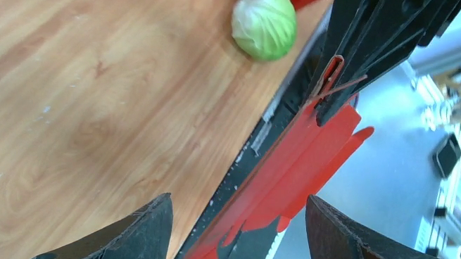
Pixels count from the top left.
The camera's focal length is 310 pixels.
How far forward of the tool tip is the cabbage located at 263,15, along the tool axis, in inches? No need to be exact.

13

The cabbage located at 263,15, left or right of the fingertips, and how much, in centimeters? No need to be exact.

3 to the right

